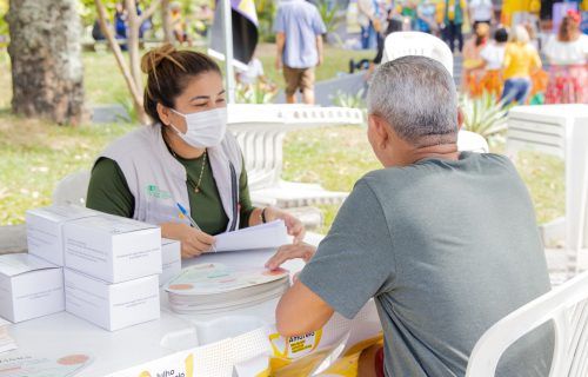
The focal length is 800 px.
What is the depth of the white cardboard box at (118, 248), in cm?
155.0
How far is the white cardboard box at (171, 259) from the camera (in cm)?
188.2
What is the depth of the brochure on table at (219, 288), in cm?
171.8
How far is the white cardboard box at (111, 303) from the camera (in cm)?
158.4
